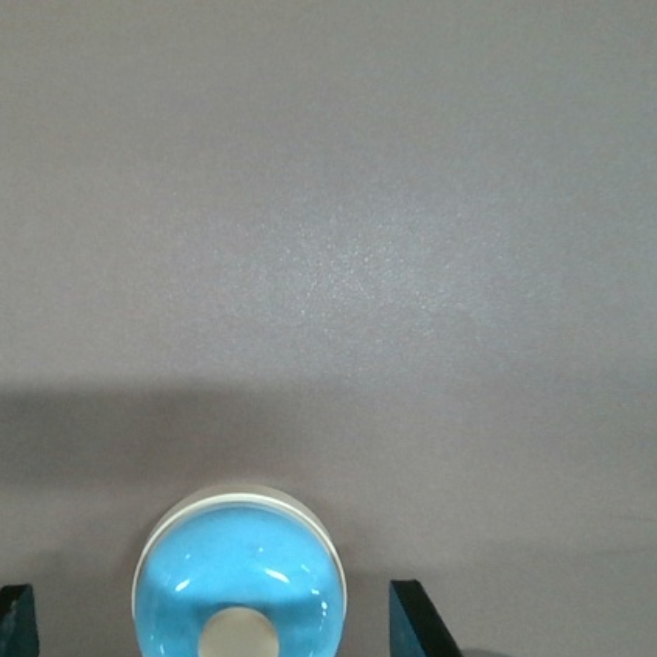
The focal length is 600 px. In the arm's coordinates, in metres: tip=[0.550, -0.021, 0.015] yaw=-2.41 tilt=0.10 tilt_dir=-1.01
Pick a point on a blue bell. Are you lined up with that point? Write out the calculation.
Blue bell: at (236, 580)
Spot straight below the gripper: (212, 593)
Offset right in the image ≈ 0.007 m
Offset up in the image ≈ 0.011 m
Image right, in the arm's axes = (cos(yaw), sin(yaw)) = (cos(-2.41), sin(-2.41)) = (-0.744, -0.668)
Image up, in the arm's axes = (-sin(yaw), cos(yaw)) = (0.668, -0.744)
Move = offset right × image right + offset up × image up = 0.007 × (-0.744, -0.668) + 0.011 × (0.668, -0.744) = (0.002, -0.013) m
Goal = tip + move = (0.550, -0.021) + (0.002, -0.013) = (0.552, -0.034) m
Distance to move = √(0.002² + (-0.013)²) = 0.013 m
Lined up (within 0.02 m)? 0.013 < 0.02, so yes
